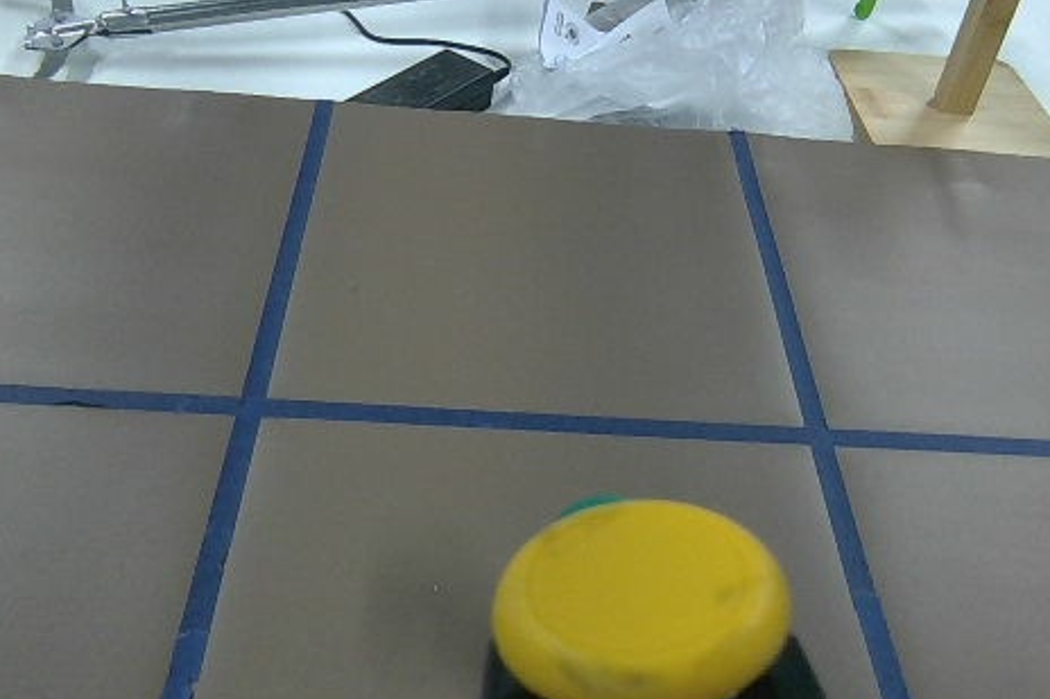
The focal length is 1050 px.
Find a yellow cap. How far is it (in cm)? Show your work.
Pixel: (643, 609)
Endpoints: (494, 611), (788, 611)
Size in the image = 788 - 494 = 294 px
True size ≈ 4.0 cm
Distance = focal length × true size / size in the image = 1050 × 4.0 / 294 = 14.3 cm
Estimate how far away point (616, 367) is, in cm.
46.4
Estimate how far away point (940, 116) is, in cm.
79.7
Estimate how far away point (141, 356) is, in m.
0.440
